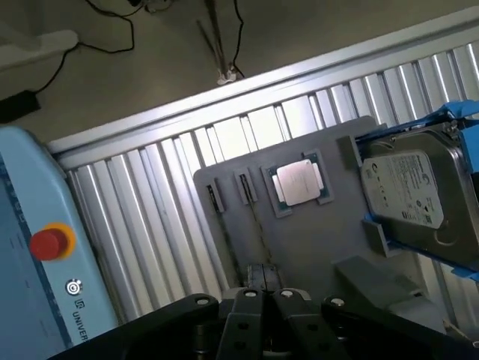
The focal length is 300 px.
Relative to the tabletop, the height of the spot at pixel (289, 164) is 1.6 centimeters.
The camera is 33.0 centimeters above the tabletop.
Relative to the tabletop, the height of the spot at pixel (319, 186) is 2.1 centimeters.
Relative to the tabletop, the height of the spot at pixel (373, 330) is 24.2 centimeters.
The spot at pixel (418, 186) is 11.0 centimeters above the tabletop.
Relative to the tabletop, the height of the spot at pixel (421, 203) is 10.9 centimeters.
